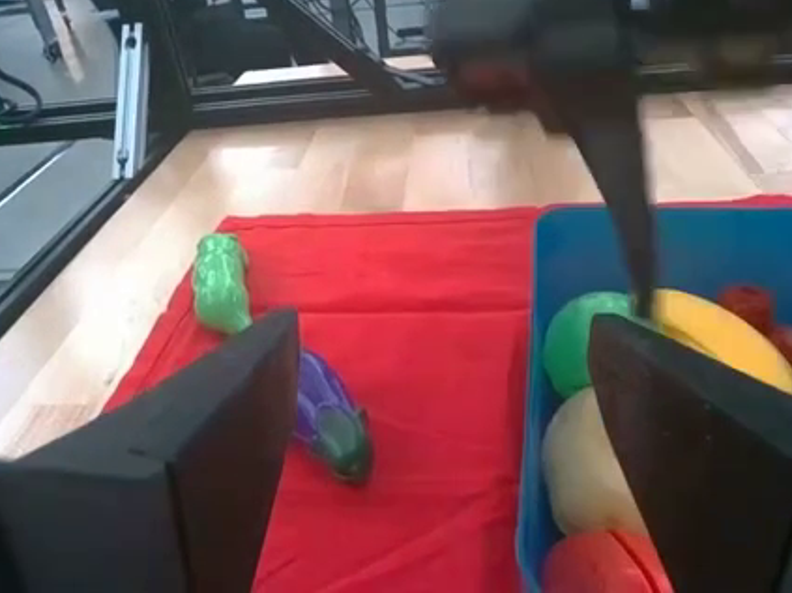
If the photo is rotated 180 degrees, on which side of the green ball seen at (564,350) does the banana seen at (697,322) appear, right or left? left
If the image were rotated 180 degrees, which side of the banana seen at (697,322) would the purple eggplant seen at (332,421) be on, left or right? right
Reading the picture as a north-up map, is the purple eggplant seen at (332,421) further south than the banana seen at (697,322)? yes
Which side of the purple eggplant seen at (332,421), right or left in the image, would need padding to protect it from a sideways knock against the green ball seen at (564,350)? right
